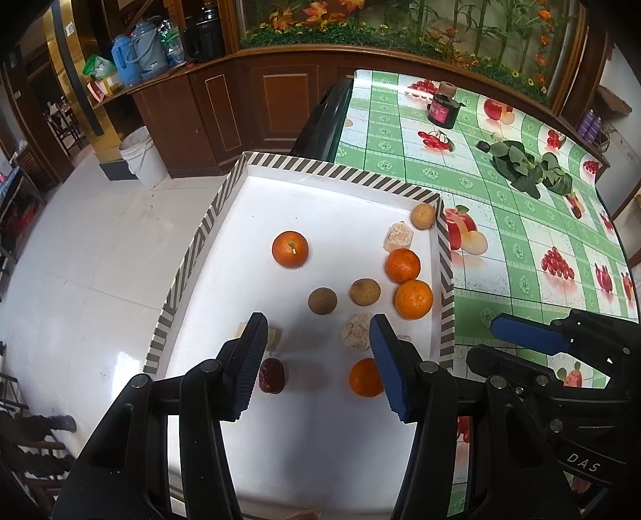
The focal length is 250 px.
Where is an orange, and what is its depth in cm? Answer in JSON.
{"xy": [415, 299], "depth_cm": 18.8}
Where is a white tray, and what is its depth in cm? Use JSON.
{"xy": [328, 448], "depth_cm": 15.0}
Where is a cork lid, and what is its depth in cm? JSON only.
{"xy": [446, 89], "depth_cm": 32.2}
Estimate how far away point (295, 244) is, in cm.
20.2
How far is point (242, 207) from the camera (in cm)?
25.0
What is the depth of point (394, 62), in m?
0.828
